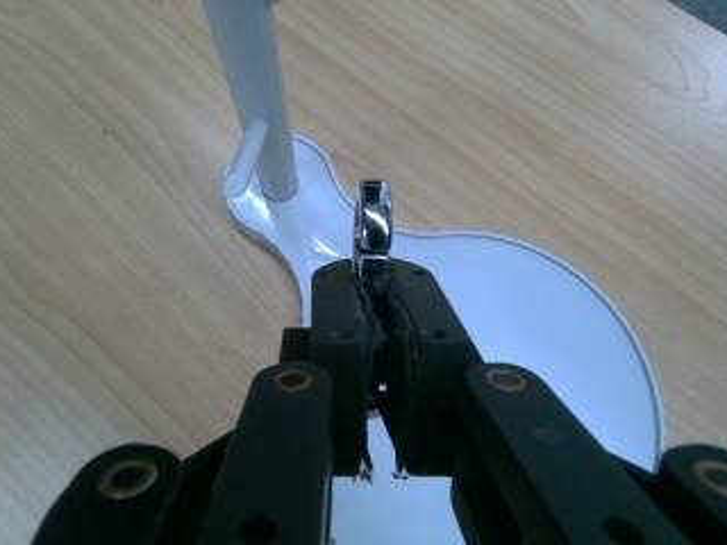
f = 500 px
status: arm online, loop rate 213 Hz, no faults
### depth from camera for the pole at <253, 103>
Use m. Just the number.
0.175

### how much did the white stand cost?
can't tell from a photo

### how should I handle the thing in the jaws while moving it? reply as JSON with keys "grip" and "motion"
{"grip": "firm and steady, smooth metal can slip", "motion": "slow, keep clear of the upright post"}

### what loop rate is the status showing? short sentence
The loop rate is 213 Hz.

### What's the z-distance of the low peg at <248, 160> from the camera (m)? Just the number.
0.165

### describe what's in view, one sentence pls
A black two-finger gripper holds a shiny metal piece above a white stand with a rounded base and an upright post, on a light wood-grain surface.

